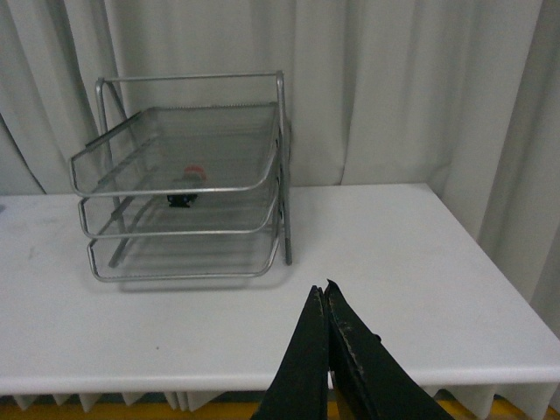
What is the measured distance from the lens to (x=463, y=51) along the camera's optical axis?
2.013ft

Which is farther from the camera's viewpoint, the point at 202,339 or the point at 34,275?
the point at 34,275

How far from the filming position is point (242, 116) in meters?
0.65

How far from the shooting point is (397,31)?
23.38 inches

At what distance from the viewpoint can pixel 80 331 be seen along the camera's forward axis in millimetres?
436

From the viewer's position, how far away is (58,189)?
75.4 cm

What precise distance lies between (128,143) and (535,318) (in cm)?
65.4

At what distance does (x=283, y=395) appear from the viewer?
62mm

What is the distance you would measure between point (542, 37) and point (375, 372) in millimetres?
738

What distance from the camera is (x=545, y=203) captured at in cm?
66.3

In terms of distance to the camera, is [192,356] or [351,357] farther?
[192,356]

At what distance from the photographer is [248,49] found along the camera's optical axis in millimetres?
593

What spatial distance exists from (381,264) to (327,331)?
0.48 m

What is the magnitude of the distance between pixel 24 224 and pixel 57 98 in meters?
0.25

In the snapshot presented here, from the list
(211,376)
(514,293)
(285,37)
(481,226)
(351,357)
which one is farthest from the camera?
(481,226)

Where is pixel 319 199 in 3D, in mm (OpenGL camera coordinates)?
(80, 31, -710)

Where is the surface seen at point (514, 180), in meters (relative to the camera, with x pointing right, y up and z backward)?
(0.485, 0.069, -0.714)

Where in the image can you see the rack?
(184, 174)
